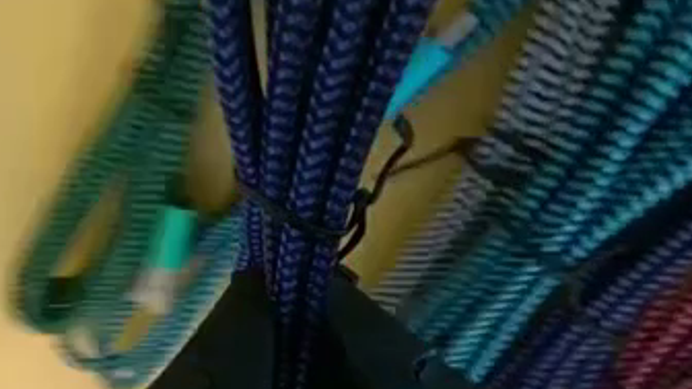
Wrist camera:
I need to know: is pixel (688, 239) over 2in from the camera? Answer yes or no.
Yes.
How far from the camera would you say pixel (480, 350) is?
Approximately 5.6in.
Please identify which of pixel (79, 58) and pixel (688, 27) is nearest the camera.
Pixel (688, 27).
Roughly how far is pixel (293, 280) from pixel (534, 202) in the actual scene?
Approximately 2.3in.
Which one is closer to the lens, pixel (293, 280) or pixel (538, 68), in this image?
Pixel (293, 280).
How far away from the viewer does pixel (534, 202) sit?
Approximately 5.1in.
